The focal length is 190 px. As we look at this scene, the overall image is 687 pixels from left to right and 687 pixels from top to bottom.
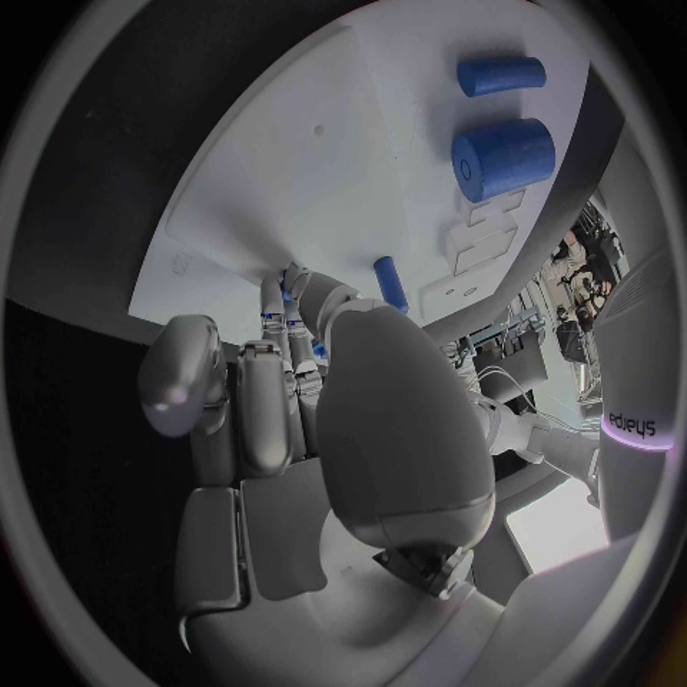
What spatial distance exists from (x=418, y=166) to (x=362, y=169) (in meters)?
0.035

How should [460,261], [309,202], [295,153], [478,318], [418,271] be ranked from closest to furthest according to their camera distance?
1. [295,153]
2. [309,202]
3. [460,261]
4. [418,271]
5. [478,318]

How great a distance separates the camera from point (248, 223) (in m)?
0.088

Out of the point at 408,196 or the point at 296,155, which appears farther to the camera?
the point at 408,196

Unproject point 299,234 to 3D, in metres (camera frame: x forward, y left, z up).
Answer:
(0.107, 0.023, 0.052)

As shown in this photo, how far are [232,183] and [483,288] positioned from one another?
0.358 meters

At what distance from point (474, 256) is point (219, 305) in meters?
0.241

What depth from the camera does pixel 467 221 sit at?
118 millimetres

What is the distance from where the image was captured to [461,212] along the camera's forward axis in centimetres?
12.1

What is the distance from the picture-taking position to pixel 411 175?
0.094 metres

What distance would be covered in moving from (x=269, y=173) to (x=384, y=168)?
0.197ft

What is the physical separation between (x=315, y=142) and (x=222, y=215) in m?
0.053

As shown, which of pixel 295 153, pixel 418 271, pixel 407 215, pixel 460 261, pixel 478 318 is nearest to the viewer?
pixel 295 153

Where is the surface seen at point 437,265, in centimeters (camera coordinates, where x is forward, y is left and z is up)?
(18.6, -10.7, 6.7)

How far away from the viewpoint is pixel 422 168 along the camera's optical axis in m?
0.090

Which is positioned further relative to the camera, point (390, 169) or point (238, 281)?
point (238, 281)

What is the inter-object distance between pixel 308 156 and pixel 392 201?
0.195 feet

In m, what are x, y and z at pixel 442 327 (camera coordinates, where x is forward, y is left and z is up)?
(0.435, -0.259, 0.031)

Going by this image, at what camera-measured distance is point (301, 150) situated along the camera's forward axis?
68 mm

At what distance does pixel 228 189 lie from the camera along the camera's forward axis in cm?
6.9

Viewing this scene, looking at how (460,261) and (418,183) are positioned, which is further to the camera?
(460,261)

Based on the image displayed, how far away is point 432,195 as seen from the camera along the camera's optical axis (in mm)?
108

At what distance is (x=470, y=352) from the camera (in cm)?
113.5
